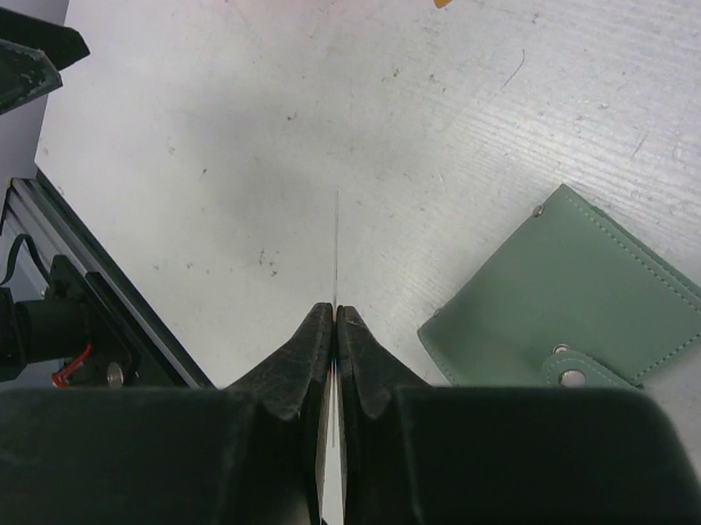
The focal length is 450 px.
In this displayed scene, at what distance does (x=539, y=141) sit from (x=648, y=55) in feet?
0.173

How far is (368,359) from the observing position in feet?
0.312

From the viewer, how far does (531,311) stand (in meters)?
0.205

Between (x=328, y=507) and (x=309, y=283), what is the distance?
14.6 centimetres

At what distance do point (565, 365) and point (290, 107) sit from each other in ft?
0.760

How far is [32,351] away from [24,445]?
47.9cm

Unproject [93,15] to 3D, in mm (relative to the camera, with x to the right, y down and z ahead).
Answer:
(-280, -269, 479)

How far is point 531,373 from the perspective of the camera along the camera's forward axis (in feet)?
0.674

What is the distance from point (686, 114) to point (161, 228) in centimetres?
37.9

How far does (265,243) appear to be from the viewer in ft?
1.063

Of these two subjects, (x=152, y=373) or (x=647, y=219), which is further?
(x=152, y=373)

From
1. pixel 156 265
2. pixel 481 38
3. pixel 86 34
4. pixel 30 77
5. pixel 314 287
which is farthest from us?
pixel 86 34

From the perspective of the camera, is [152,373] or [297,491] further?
[152,373]

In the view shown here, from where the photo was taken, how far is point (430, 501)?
0.102 ft

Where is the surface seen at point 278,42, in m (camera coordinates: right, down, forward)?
(-0.051, -0.155, 0.315)

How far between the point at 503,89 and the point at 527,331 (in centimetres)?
11.9

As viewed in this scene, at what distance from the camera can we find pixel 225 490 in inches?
1.29

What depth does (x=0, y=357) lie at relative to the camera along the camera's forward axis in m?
0.383

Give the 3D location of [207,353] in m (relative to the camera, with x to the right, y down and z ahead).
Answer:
(-0.117, 0.074, 0.365)

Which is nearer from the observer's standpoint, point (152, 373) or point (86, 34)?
point (152, 373)

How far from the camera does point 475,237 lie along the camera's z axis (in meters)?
0.233

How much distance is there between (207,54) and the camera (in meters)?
0.363

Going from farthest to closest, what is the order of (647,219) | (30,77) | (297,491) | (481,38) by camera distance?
(481,38)
(647,219)
(30,77)
(297,491)
